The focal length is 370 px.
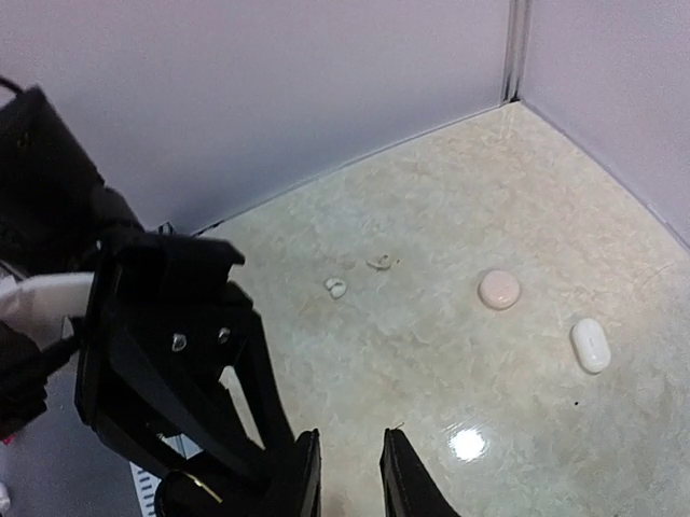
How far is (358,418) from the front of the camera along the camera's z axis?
370 mm

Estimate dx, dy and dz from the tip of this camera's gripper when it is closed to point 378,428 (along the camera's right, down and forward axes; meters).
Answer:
(0.033, 0.129, 0.268)

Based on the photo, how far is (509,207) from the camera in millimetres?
497

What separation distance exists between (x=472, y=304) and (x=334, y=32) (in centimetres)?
41.6

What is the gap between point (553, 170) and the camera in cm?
52.5

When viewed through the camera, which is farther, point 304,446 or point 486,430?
point 486,430

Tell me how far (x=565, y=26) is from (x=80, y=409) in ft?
2.462

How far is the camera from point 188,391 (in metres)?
0.105

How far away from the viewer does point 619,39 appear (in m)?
0.378

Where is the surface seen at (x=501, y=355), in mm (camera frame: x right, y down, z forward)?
(176, 112, 381)

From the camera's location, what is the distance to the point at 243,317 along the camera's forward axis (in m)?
0.147

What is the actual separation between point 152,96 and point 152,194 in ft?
0.549

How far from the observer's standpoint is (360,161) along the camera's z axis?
1.960 ft

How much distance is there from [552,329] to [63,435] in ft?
2.267

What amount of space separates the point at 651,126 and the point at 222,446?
64.0 centimetres

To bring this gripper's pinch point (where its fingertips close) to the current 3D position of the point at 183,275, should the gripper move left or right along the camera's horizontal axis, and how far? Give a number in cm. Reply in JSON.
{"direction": "left", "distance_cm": 6.4}

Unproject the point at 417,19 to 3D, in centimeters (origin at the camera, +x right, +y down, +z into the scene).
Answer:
(11.2, -37.5, 49.1)

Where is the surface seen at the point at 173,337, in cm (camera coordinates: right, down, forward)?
(-6.1, 2.8, 11.7)

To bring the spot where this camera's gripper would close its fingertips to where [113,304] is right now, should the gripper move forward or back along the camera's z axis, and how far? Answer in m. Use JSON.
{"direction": "forward", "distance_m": 0.018}

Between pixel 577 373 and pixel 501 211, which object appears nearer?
pixel 577 373

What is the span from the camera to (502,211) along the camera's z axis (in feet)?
1.620

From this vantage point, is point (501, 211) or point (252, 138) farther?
point (252, 138)

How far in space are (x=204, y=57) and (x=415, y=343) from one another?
448 millimetres

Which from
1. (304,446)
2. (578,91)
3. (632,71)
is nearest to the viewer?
(304,446)

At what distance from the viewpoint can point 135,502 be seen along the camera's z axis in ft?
1.088

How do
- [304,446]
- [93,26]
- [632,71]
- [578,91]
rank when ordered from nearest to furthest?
[304,446]
[93,26]
[632,71]
[578,91]

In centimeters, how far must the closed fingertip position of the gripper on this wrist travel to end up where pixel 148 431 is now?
8.6
